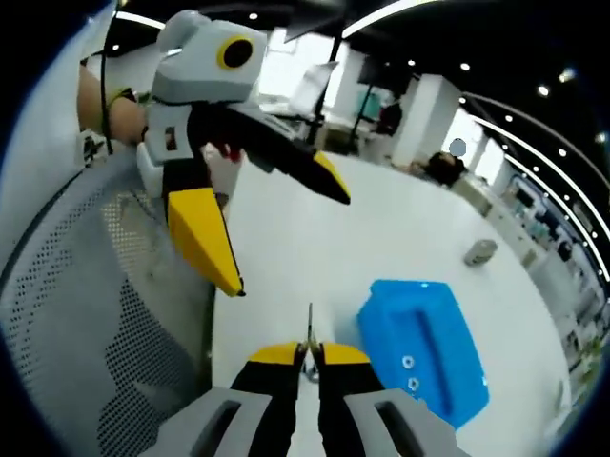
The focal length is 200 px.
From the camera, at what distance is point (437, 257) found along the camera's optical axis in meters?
0.35

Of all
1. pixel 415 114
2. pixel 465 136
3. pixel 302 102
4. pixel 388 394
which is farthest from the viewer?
pixel 465 136

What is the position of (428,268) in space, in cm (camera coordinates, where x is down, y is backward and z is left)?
(4.8, -31.9, -21.9)

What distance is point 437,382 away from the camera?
0.519 ft

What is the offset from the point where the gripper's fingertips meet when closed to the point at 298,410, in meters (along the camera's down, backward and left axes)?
(0.083, -0.004, 0.012)

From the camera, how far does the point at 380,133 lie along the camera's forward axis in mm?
1911

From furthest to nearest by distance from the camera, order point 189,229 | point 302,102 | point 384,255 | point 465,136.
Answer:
point 465,136
point 302,102
point 384,255
point 189,229

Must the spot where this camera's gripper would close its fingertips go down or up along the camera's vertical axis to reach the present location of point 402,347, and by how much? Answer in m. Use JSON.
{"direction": "down", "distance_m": 0.060}

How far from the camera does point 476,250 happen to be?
0.35 meters

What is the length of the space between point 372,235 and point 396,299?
159mm

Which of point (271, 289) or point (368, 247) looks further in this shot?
point (368, 247)

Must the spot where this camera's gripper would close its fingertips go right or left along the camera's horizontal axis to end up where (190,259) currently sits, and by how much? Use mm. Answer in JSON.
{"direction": "left", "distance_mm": 59}

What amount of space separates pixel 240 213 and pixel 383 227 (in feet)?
0.88

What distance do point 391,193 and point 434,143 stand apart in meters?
3.67

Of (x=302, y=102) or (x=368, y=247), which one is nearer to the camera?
(x=368, y=247)

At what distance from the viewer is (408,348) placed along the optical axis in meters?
0.19

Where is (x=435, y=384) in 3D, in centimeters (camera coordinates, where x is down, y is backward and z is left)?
(16.6, -15.7, -14.8)

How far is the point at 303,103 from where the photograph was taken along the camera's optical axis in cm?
65.2

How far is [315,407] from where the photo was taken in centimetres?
13.4

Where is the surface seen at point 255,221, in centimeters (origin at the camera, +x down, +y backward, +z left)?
(-3.2, -30.0, 7.9)

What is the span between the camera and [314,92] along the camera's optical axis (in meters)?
0.59

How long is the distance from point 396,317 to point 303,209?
0.762 ft

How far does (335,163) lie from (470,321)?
56.6 centimetres

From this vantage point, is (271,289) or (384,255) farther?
(384,255)

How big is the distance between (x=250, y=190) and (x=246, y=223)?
0.329 feet

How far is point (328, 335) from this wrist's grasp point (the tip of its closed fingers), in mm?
78

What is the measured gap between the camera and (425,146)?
3005 millimetres
